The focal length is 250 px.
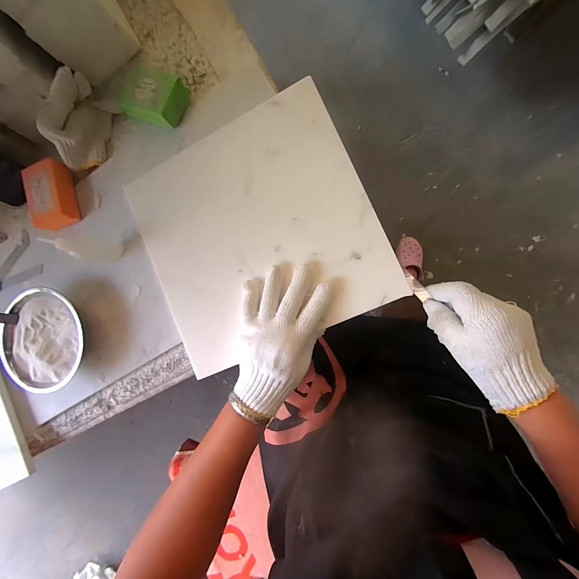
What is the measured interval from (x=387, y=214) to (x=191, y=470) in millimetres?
1123

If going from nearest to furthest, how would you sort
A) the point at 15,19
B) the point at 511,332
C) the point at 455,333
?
1. the point at 511,332
2. the point at 455,333
3. the point at 15,19

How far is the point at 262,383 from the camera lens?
11.48 inches

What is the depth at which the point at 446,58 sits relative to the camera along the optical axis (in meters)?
1.06

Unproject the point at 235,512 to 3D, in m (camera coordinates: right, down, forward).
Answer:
(-0.112, 0.464, 0.526)

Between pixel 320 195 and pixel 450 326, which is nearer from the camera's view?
pixel 450 326

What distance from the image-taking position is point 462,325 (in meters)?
0.26

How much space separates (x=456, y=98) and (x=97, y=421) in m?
1.61

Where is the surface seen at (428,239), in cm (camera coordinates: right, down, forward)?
(60.0, -21.8, 109.1)

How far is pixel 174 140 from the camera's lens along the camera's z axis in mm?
371

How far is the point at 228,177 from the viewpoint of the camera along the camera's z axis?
0.35m

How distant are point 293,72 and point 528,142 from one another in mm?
1039

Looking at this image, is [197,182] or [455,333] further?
[197,182]

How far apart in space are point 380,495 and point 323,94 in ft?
4.72

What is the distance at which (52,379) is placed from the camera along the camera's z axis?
1.221 feet

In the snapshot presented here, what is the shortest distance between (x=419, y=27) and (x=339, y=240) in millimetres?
1424

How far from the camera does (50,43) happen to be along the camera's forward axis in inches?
13.50

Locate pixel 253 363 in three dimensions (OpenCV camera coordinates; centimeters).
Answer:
(-4.1, 8.5, 29.4)

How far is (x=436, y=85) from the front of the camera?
1.08 metres

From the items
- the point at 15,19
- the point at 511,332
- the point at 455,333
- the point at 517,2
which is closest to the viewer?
the point at 511,332

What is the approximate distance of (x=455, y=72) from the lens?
1.07 metres

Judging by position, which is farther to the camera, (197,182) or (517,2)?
(517,2)

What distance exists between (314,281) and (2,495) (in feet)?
7.25
